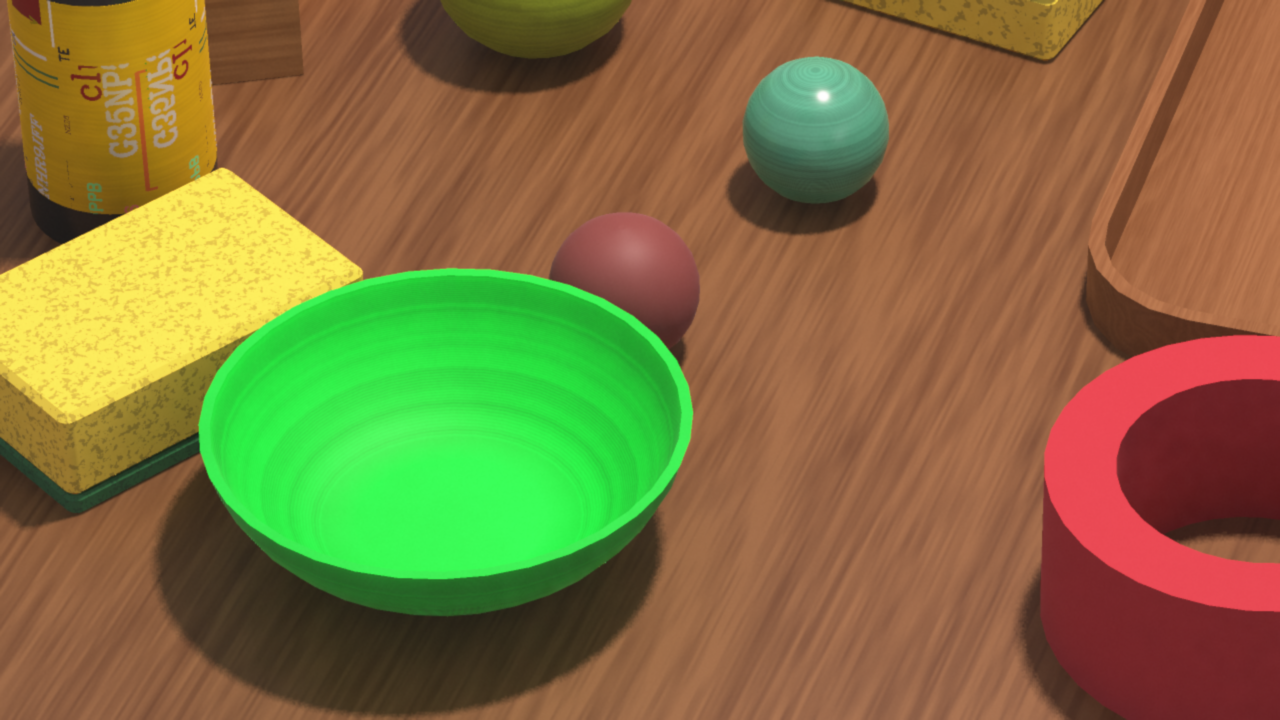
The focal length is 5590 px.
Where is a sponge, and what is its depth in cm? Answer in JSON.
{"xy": [143, 331], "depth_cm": 154.1}
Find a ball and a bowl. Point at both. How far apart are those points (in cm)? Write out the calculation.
Ball: at (634, 270), depth ≈ 155.2 cm
Bowl: at (446, 438), depth ≈ 154.9 cm
Gap across the image ≈ 7.0 cm
Depth gap = 155.2 - 154.9 = 0.3 cm
Distance = √(gap across the image² + depth gap²) = √(7.0² + 0.3²) = 7.0 cm
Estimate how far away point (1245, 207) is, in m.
1.627
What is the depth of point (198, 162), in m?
1.621
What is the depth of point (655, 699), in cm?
146.9
